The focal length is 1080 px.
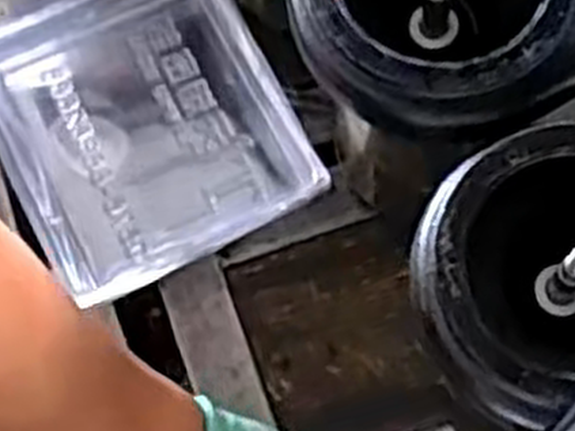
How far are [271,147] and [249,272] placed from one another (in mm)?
76

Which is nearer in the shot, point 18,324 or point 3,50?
point 18,324

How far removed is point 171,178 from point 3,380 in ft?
0.743

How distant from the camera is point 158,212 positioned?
0.604 meters

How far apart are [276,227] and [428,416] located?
132 millimetres

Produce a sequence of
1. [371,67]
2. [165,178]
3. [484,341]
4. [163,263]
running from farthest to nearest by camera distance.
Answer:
[165,178], [163,263], [371,67], [484,341]

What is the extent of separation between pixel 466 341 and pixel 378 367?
18.2 cm

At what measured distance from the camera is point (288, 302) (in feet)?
1.918

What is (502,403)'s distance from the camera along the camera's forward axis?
390mm

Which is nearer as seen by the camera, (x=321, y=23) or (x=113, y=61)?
(x=321, y=23)

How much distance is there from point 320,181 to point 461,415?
143 mm

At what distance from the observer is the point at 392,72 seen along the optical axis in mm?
428

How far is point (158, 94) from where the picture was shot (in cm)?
62.6

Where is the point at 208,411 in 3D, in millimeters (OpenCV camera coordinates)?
(-37, 92, 505)

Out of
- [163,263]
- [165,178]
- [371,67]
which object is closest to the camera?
[371,67]

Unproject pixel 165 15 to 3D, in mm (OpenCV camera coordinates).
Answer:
(-72, -118, 650)

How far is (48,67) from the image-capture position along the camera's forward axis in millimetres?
637

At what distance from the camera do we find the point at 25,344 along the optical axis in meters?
0.410

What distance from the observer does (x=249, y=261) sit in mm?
593

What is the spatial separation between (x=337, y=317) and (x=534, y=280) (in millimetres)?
170

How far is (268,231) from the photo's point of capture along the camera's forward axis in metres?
0.594

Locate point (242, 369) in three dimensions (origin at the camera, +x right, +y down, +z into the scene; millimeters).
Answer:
(-24, 82, 573)

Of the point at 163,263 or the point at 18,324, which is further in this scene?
the point at 163,263
